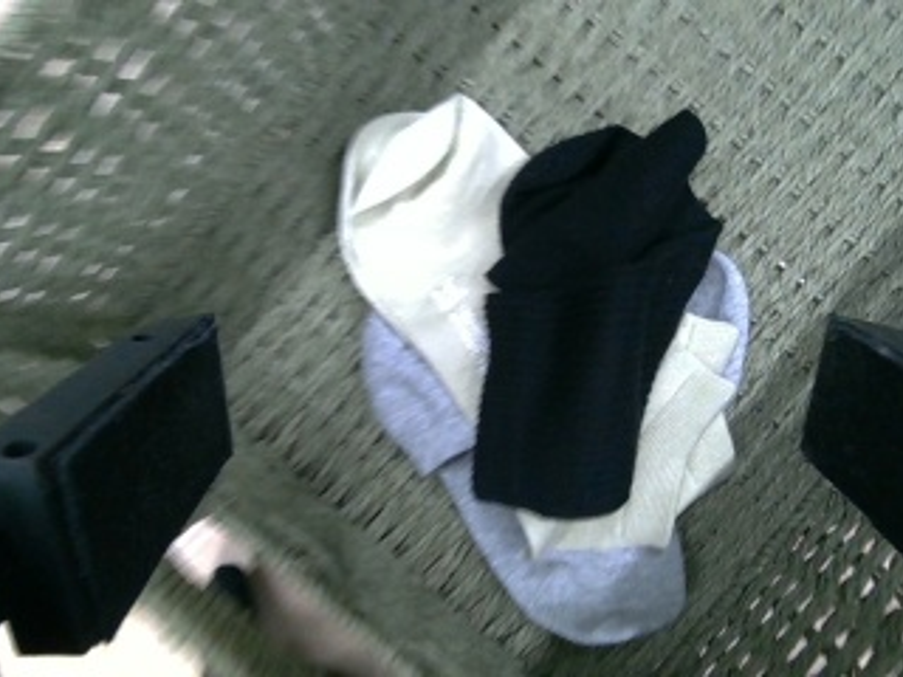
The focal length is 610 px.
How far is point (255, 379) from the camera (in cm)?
24.1
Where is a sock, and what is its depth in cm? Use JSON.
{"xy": [608, 229], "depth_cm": 19.0}
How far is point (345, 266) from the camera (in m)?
0.239
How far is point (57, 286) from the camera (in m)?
0.193
